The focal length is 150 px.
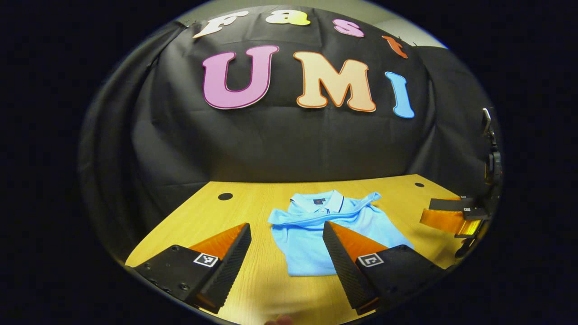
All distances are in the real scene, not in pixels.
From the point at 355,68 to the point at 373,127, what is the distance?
0.300 metres

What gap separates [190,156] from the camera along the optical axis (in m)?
0.483

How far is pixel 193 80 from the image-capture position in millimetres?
385

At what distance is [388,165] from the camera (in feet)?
1.788

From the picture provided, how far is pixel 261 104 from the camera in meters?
0.454

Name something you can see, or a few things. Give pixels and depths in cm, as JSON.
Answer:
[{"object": "black cloth wall", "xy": [279, 140], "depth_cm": 49.6}, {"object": "wooden table", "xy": [253, 212], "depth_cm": 35.7}, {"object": "light blue polo shirt", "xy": [307, 243], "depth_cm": 24.3}]

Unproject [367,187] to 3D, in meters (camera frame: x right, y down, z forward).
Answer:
(0.291, 0.087, 0.472)

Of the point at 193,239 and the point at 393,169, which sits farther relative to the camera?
the point at 393,169

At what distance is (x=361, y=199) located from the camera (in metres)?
0.390

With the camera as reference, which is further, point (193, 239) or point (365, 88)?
point (365, 88)

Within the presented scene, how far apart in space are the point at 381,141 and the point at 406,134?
0.182 metres

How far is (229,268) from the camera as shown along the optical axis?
0.229 feet

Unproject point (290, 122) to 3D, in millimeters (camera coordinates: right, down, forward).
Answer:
(6, -174, 479)

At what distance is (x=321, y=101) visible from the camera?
45.9 cm

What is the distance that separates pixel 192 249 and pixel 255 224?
0.256 metres

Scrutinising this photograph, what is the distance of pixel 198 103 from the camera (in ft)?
1.390

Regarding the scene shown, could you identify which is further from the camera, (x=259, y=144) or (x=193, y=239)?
(x=259, y=144)

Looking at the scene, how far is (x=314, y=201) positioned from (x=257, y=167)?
0.246m
